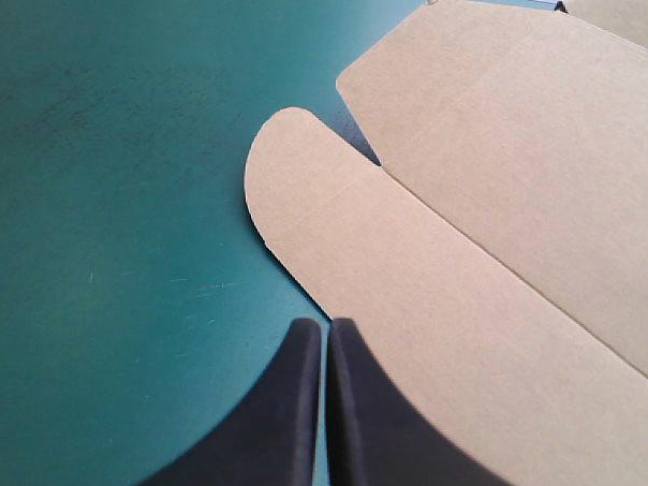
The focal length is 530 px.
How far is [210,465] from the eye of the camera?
0.067 m

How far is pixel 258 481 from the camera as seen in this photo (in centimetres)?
6.3

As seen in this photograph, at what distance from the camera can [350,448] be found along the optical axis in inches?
2.89

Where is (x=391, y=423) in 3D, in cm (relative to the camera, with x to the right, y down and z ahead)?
(1.0, 2.6, 8.0)

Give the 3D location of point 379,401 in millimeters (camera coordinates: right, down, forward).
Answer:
(9, 25, 86)

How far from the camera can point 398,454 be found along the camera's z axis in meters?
0.071

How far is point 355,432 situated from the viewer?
7.7cm

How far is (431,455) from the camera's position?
2.82 inches

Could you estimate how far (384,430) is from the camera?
0.077 meters

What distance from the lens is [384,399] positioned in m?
0.087

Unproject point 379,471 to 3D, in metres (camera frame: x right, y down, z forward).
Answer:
(0.007, 0.028, 0.066)

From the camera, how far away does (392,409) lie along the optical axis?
0.084m
